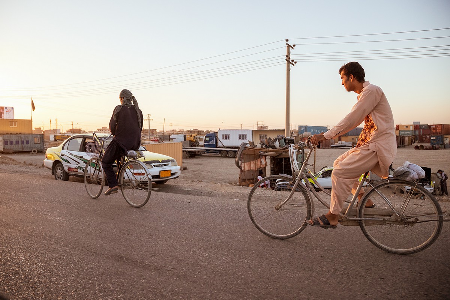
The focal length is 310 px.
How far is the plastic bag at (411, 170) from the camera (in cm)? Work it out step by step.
Edge pixels: (395, 169), (425, 176)
Real span ≈ 29.3 cm
Span in the image = √((425 − 395)² + (176 − 169)²) = 31 px
Distance from the camera = focal length × real span ÷ span in the image = 310 × 29.3 ÷ 31 = 293.0 cm
